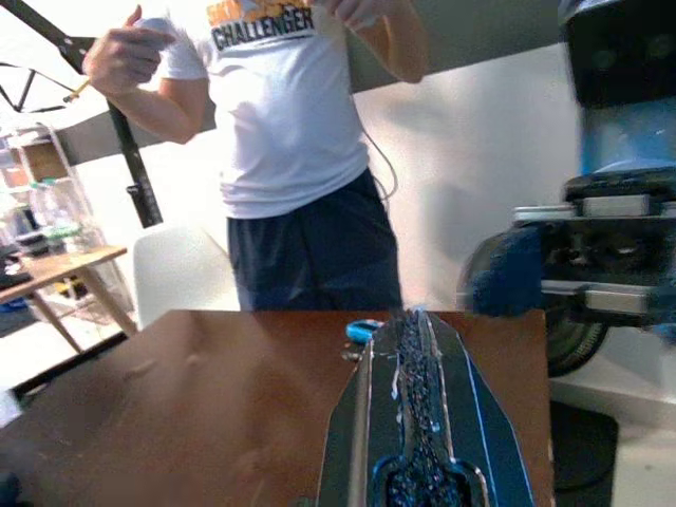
Give me the range from the camera to pixel [356, 221]. Give it in cm. -> It's 87.7 cm away.
Based on this photo, what's the distance between pixel [357, 376] and the person at [286, 137]? Give it in cm. -> approx 75.6 cm
Along the viewing direction, how far away is the person at [286, 137]? Give it in cm. -> Estimated at 79.3 cm.
What's the distance between pixel [241, 31] and pixel [296, 242]? Give it in cm. -> roughly 38.9 cm
quick q: pixel [241, 31] farther from cam than pixel [514, 308]? (yes/no) -> yes
between pixel [296, 242] and pixel [357, 376] which is further from camera -> Pixel [296, 242], it's more distant.
Please report the distance between the lens and pixel [336, 238]. Give it in cm. -> Maybe 86.1 cm.
Determine the distance from pixel [287, 155] to pixel [356, 221]. Give it in cm. -> Around 19.0 cm, point to point.
